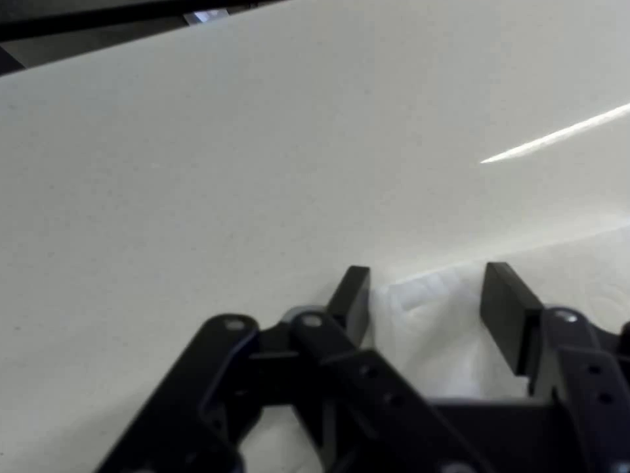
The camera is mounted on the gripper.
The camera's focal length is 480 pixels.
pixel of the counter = (175, 198)
